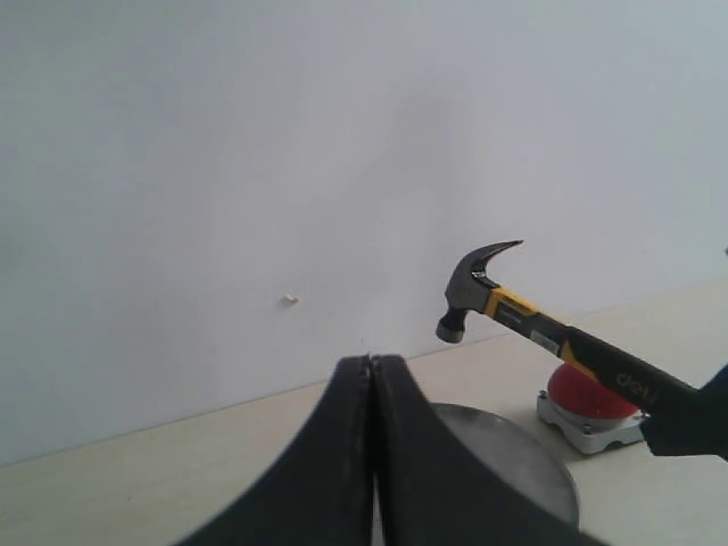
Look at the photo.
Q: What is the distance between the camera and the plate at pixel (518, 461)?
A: I'd estimate 55.0 cm.
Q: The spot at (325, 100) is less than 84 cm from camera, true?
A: Yes
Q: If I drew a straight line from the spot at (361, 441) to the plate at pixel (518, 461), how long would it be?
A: Roughly 52.2 cm in a straight line.
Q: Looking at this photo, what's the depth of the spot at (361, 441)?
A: Estimated at 8.4 cm.
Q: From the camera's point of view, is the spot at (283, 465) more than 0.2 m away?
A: No
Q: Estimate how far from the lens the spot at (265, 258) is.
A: Around 65.2 cm.
